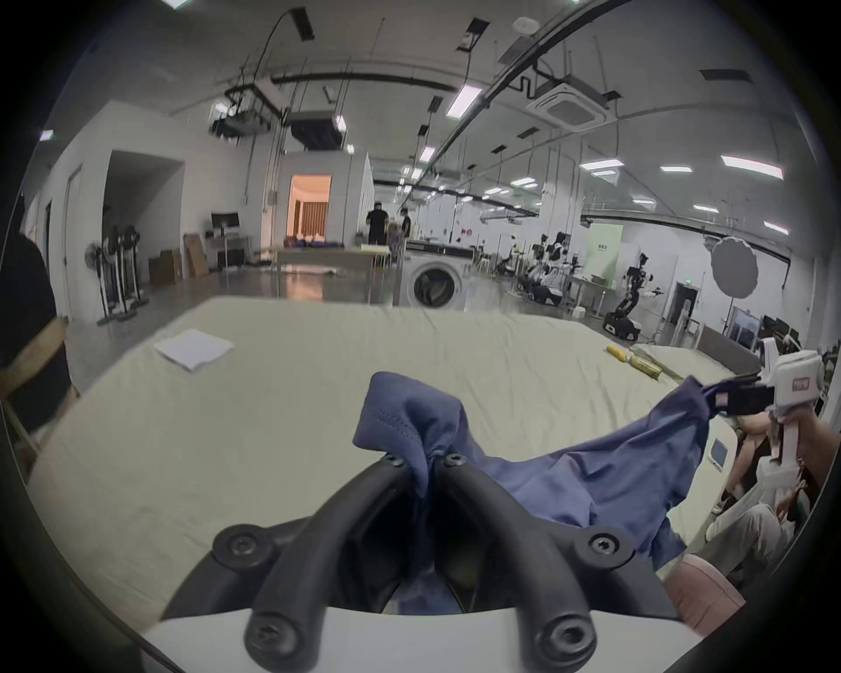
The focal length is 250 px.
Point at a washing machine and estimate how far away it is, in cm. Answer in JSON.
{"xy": [433, 270], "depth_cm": 202.0}
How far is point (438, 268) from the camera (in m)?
2.026
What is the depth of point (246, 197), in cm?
450.7
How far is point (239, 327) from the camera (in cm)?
64.1
